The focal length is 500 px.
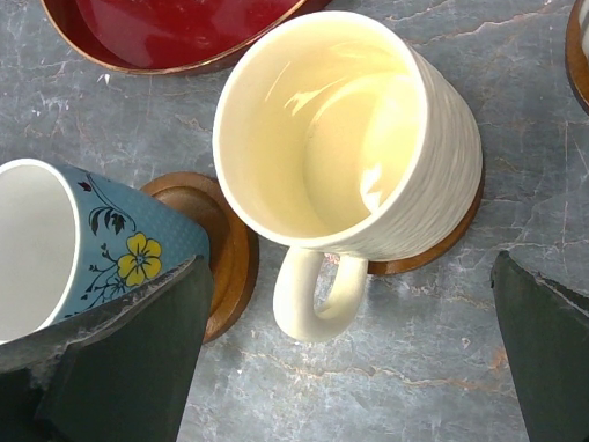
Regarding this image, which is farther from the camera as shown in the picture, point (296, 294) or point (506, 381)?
point (506, 381)

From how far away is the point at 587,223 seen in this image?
0.726 ft

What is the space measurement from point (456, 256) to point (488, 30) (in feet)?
0.40

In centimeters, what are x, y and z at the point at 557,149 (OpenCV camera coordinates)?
(12.9, -3.5, 23.1)

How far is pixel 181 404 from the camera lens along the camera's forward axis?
0.13 m

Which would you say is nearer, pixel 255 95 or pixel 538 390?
pixel 538 390

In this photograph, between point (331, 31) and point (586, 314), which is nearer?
point (586, 314)

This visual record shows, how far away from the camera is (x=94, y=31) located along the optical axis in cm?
38.8

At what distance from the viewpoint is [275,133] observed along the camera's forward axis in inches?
9.42

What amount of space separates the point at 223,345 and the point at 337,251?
0.475ft

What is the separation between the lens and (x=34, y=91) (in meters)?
0.42

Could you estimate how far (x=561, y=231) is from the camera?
0.23 metres

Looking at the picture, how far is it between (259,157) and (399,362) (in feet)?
0.42

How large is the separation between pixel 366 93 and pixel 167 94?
0.16 meters

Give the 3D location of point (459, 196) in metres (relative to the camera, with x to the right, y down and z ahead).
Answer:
(0.072, -0.011, 0.210)

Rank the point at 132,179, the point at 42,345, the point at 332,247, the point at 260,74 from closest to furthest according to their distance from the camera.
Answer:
the point at 42,345 → the point at 332,247 → the point at 260,74 → the point at 132,179

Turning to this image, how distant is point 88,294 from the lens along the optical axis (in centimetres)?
21.8

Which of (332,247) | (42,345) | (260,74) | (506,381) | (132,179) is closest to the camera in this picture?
(42,345)

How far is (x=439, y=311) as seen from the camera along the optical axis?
0.820 ft

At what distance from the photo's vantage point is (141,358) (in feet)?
0.35

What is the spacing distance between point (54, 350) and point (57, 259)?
205mm

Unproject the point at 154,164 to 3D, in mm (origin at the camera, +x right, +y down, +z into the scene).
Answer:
(-93, -38, 352)

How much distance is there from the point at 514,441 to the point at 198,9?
32.4cm
